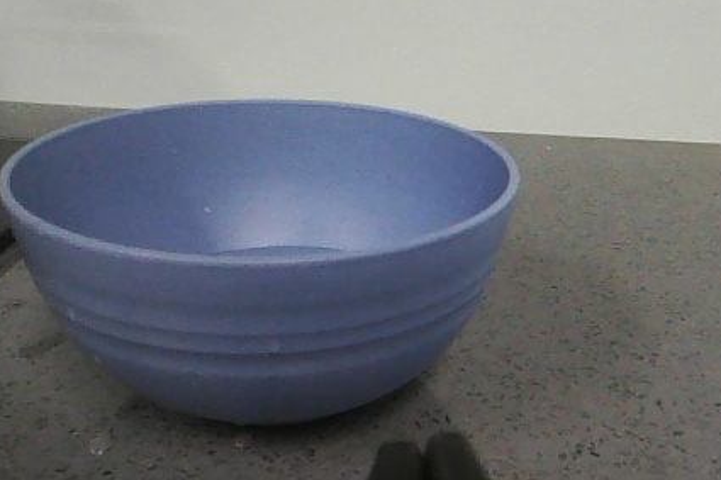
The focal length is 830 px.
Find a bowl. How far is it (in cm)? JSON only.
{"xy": [290, 202], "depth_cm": 33.0}
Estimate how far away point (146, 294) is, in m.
0.192
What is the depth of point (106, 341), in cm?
21.0
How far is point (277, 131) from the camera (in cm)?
32.5
